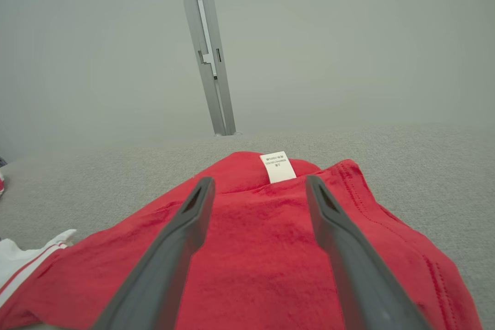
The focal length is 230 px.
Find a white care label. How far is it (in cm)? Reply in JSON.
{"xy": [277, 163], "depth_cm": 22.4}
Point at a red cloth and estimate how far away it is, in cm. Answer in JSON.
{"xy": [261, 286], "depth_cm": 15.4}
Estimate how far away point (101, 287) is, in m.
0.168
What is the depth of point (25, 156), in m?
0.922
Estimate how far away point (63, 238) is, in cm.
22.3
